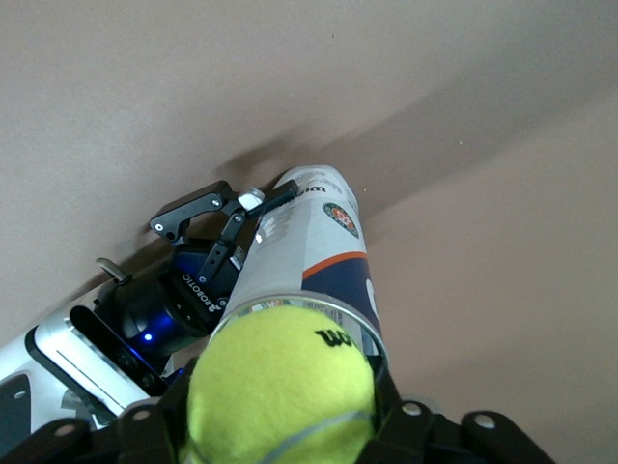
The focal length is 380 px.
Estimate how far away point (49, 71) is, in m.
0.284
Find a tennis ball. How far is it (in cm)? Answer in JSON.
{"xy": [282, 384], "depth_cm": 11.1}
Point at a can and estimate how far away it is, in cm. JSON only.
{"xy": [305, 261], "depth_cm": 17.4}
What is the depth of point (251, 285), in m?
0.166
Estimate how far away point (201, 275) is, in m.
0.278
